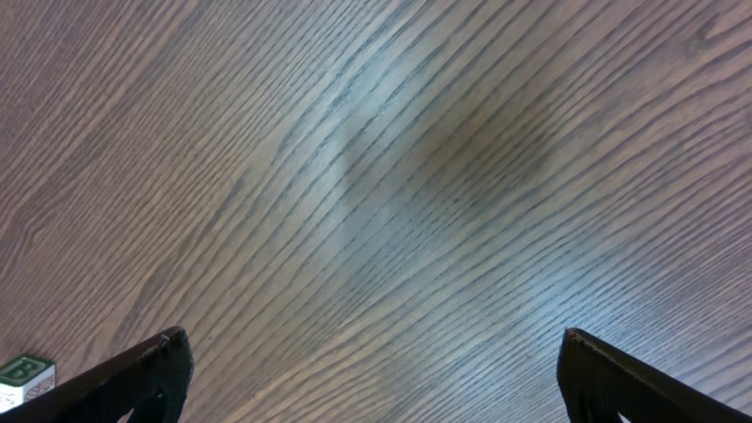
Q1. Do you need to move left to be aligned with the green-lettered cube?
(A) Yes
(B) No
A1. A

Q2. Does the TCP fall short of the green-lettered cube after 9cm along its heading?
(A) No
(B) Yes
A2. B

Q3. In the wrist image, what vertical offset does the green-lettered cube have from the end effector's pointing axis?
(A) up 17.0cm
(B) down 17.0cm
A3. B

